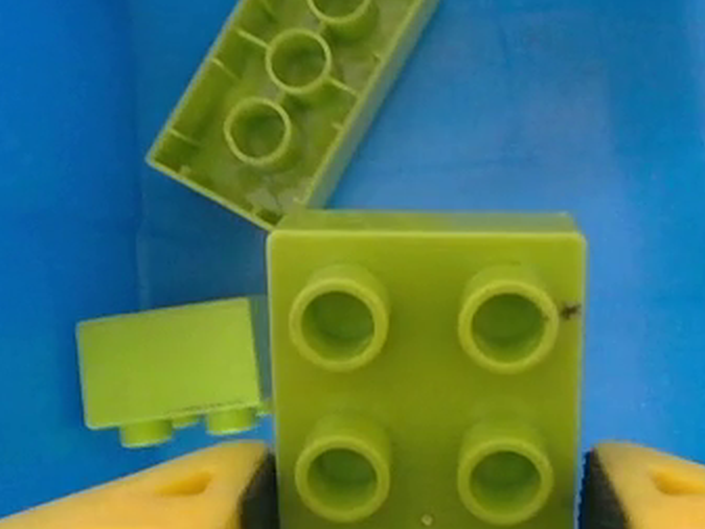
the olive-green lego @ column 427, row 410 distance from lens (centimetres):
8.5
the spot at column 465, row 479 distance from lens (centimetres):
8.3
the spot at column 49, row 126 distance from lens (centimetres):
15.1
the spot at column 174, row 103 distance from lens (centimetres):
18.5
the spot at column 82, row 113 distance from lens (centimetres):
16.3
the spot at column 216, row 521 distance from lens (centimetres):
7.5
the spot at column 120, row 51 camera depth (centimetres):
18.0
the spot at column 431, row 379 camera distance (centimetres):
8.4
